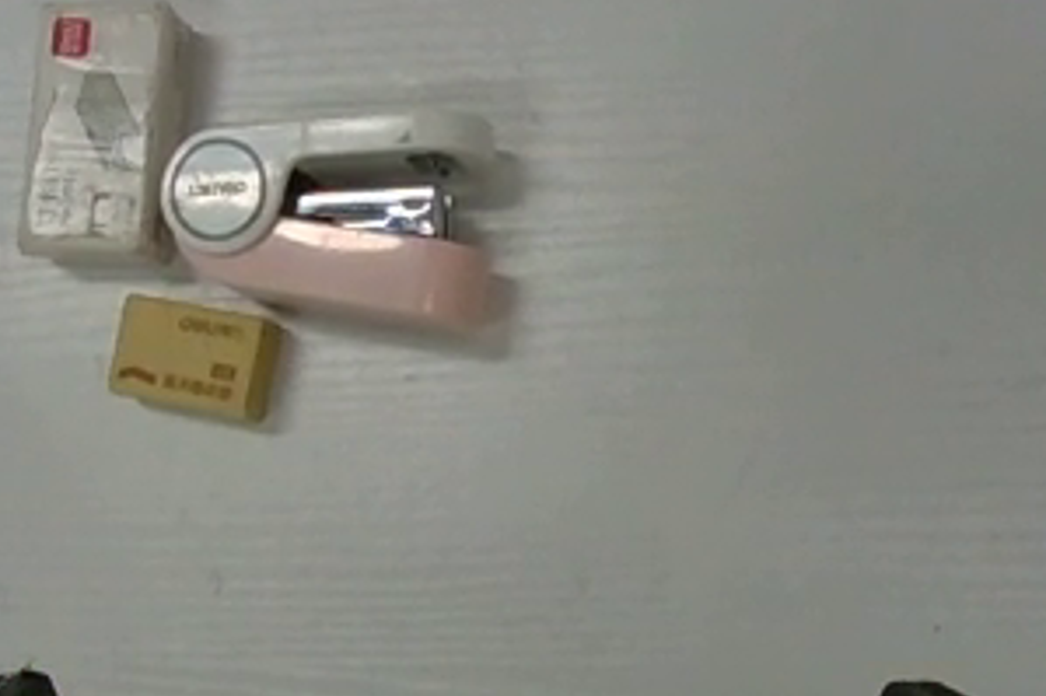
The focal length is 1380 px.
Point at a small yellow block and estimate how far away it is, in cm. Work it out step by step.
Position in the image: (183, 354)
Edge pixels: (116, 342), (274, 373)
Size in the image = sqrt((274 - 116)**2 + (373 - 342)**2) = 161 px
True size ~ 3.5 cm
Distance from the camera = focal length * true size / size in the image = 1380 * 3.5 / 161 = 30.0 cm
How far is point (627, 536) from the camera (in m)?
0.276
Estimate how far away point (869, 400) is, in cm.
26.6
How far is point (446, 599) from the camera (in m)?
0.285
